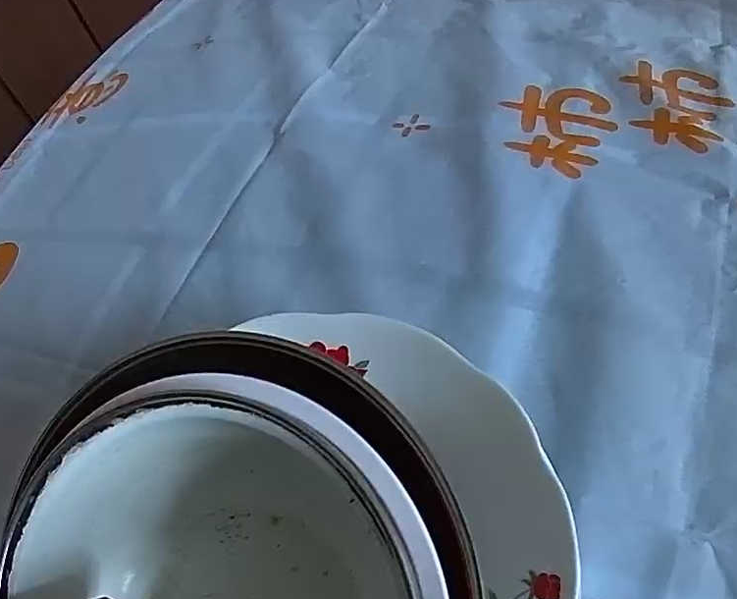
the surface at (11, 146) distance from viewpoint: 1808 millimetres
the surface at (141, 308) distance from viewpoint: 297 millimetres
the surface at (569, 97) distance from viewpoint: 321 millimetres
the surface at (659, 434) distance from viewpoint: 198 millimetres
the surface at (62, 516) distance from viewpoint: 133 millimetres
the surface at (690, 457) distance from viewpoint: 190 millimetres
